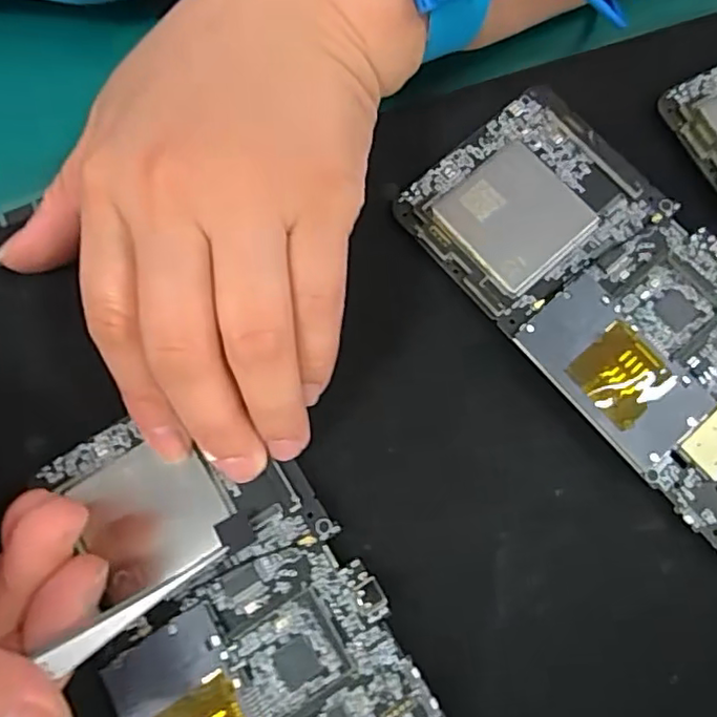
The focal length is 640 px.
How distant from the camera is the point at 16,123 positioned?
23.1 cm

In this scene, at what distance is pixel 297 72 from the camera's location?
0.544 ft

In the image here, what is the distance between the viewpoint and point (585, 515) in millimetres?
192

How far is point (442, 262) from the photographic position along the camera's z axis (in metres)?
0.208

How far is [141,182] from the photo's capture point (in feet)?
0.527

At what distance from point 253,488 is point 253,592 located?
0.029m

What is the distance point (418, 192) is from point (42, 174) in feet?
0.435

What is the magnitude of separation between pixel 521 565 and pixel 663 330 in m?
0.086

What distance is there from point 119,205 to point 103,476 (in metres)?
0.086

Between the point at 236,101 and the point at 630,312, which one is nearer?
the point at 236,101

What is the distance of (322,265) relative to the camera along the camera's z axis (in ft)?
0.560

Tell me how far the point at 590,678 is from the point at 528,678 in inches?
0.71

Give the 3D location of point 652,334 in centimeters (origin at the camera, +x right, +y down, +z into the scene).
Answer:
(9.5, -0.8, 19.7)

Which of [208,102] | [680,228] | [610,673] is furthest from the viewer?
[680,228]

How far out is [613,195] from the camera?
0.208 m

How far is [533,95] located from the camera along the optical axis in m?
0.217

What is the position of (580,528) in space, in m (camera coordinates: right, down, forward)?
(0.068, 0.051, 0.192)

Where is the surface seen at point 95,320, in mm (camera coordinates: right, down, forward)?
(-71, -11, 180)

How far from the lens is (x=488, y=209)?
208mm

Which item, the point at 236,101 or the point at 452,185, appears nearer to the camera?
the point at 236,101

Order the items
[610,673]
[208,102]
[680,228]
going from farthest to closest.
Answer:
[680,228]
[610,673]
[208,102]

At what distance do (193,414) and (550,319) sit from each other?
0.111 m
